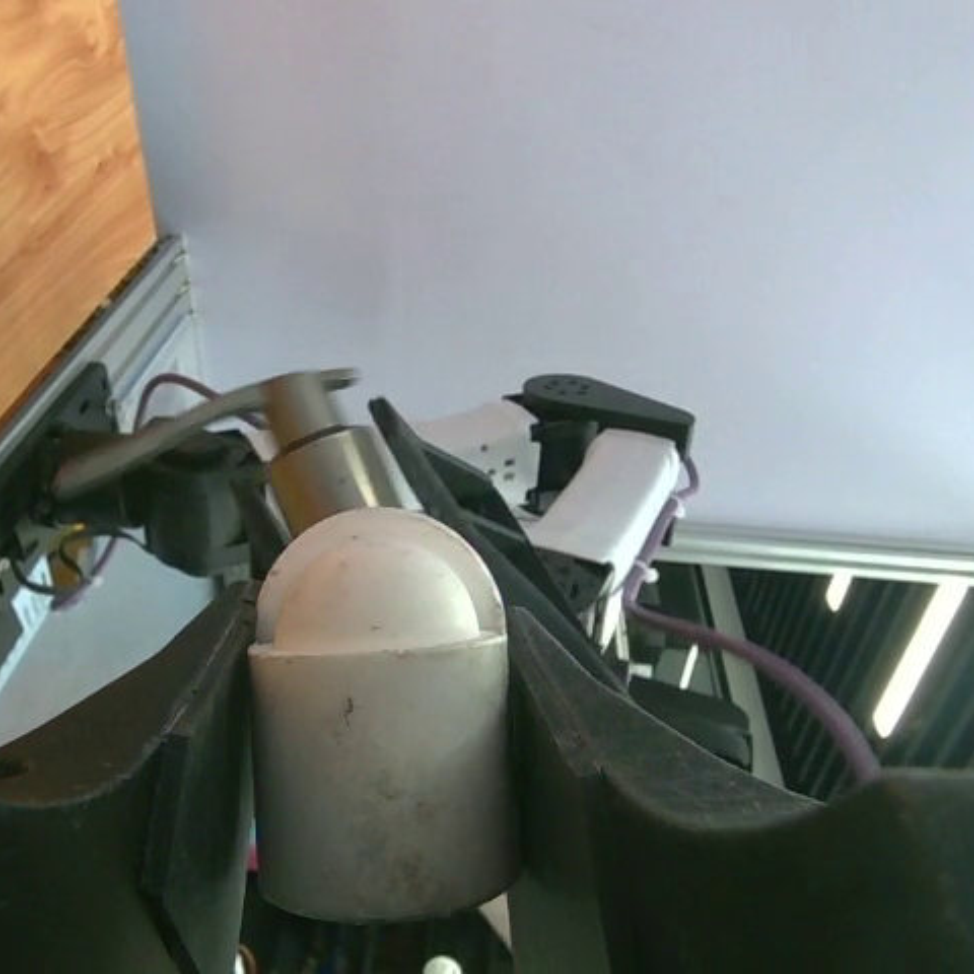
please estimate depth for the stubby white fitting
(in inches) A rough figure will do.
roughly 4 inches
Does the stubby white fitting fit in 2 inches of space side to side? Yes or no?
yes
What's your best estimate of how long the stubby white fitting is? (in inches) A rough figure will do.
roughly 2 inches
